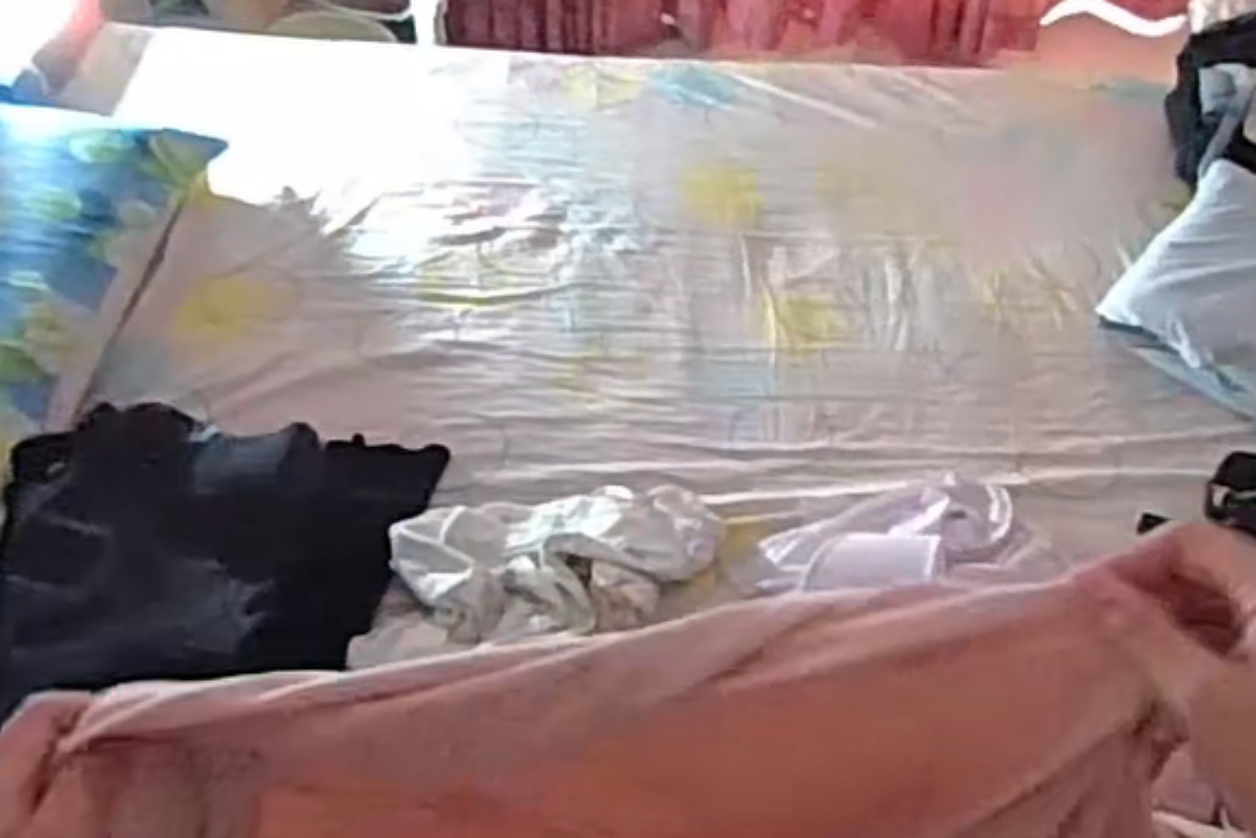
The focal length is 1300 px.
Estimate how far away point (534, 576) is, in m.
1.217
